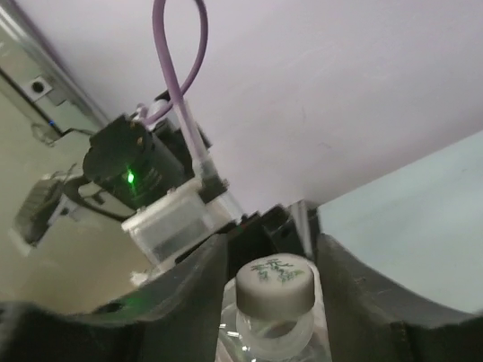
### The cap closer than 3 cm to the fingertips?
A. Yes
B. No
A

